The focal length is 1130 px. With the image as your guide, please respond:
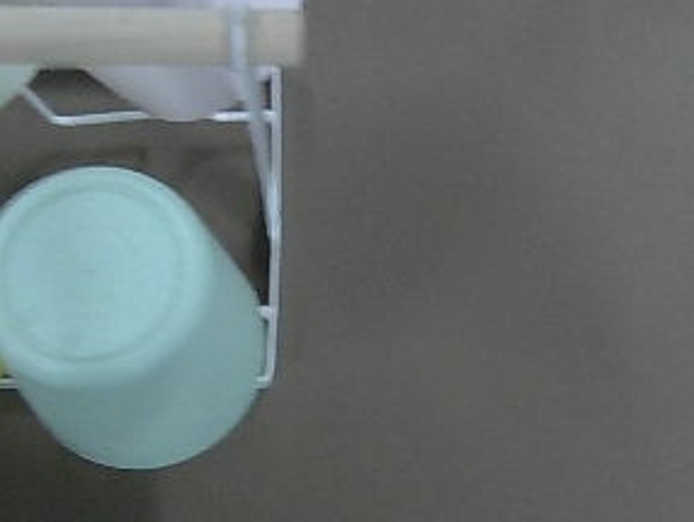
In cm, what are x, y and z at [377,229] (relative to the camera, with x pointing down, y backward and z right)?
(-1.2, -44.8, 1.2)

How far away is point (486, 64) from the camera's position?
0.47 m

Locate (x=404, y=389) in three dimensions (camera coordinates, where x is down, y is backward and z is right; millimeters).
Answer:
(50, -432, 22)

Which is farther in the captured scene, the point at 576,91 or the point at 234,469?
the point at 576,91

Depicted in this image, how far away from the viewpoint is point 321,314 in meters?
0.44

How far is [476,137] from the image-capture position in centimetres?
45.9

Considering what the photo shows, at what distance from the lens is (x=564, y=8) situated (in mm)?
474

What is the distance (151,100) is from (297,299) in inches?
4.31

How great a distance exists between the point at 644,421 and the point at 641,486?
2.5 cm

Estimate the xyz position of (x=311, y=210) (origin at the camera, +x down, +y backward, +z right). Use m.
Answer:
(-0.020, -0.450, -0.014)

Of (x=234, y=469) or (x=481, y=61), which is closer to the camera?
(x=234, y=469)

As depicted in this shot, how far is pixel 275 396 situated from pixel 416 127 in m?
0.12

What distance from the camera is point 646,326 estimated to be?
1.446 feet

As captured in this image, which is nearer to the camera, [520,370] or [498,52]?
[520,370]

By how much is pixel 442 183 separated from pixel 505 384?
8.4 cm

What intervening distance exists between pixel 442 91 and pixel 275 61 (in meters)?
0.19

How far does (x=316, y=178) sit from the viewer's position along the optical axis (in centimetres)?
45.3

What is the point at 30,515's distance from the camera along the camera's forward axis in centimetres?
41.7

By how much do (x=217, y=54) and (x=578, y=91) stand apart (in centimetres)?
22.6

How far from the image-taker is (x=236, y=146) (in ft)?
1.49

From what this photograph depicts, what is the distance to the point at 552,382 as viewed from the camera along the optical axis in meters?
0.43
